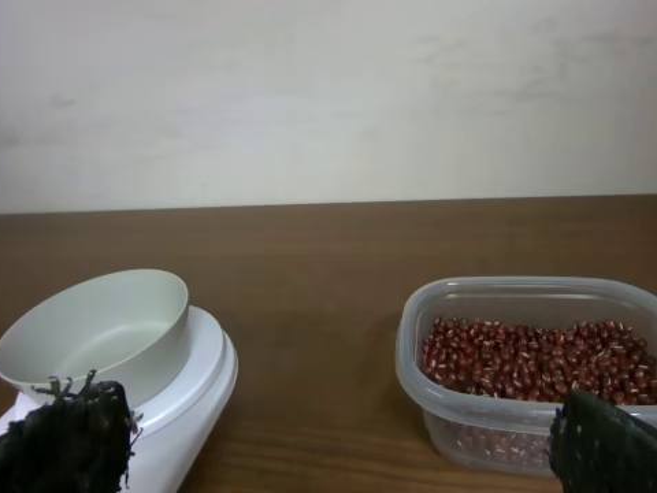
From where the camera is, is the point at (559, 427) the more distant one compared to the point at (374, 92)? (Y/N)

N.

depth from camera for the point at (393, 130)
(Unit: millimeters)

Approx. 580 mm.

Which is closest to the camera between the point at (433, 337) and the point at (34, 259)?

The point at (433, 337).

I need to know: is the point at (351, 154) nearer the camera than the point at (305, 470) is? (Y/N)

N.

